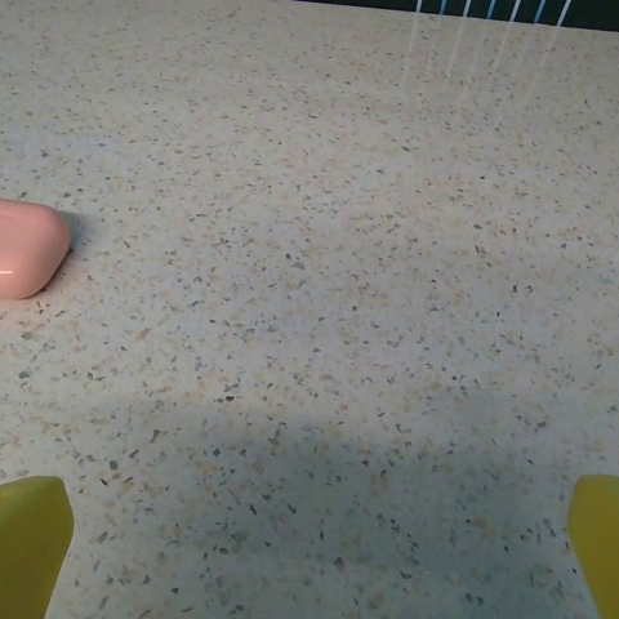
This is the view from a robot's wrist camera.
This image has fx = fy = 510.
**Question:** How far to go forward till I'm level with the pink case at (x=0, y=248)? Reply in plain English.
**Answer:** Measured along the approach axis, the fingertips are short of the pink case by 11.2 centimetres.

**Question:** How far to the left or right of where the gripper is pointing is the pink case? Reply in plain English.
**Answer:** I need to move sideways to line up with the pink case, and the move is 11.9 centimetres to the left.

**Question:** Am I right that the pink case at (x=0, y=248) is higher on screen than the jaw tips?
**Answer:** Yes.

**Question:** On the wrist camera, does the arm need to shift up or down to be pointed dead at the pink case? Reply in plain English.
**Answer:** For pointing at the pink case, the required shift in the wrist image is up.

